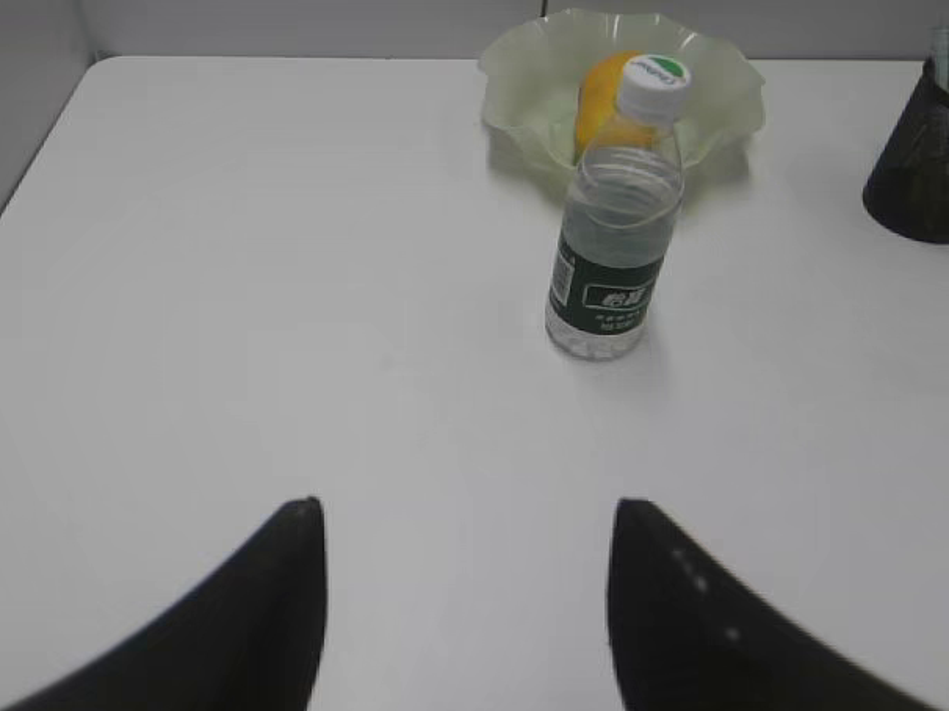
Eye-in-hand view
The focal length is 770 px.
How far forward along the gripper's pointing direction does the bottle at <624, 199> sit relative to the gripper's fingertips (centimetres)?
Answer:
about 27.4 centimetres
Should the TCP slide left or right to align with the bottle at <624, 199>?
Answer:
right
